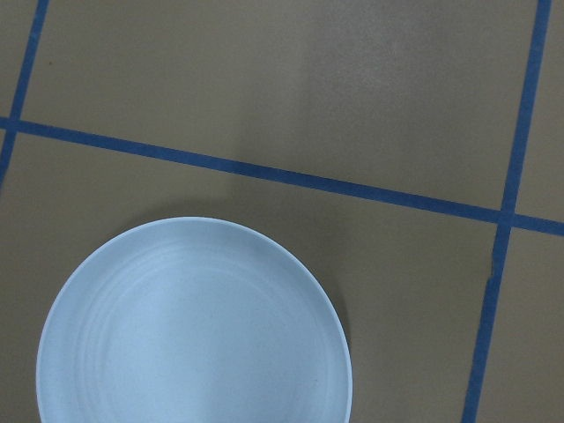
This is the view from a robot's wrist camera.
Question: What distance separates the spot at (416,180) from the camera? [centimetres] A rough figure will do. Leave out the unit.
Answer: 31

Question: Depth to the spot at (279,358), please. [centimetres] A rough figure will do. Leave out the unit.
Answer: 31

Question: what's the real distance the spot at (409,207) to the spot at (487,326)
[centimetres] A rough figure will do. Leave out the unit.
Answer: 10

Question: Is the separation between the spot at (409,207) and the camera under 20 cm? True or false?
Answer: false

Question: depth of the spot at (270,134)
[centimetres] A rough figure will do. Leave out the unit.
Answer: 32

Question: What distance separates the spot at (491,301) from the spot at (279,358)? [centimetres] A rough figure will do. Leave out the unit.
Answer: 16

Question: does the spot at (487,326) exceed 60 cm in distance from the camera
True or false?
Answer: false

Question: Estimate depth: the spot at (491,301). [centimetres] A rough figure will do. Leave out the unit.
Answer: 30

